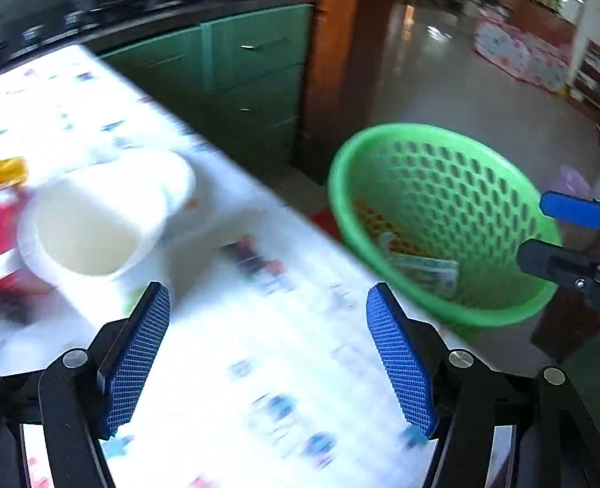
the depth at the carton at 428,269? Answer in m. Digits only.
0.447
I'm checking: the patterned tablecloth at 255,377 further than 0.31 metres from the camera?
nope
Give me the direct distance from pixel 136,349 to the carton at 428,269. Answer in m. Digits only.
0.422
Which of these two is further from the camera: pixel 246,166, pixel 435,179?
pixel 246,166
Camera distance of the green basket at 436,150? Answer in m. Digits only.
0.452
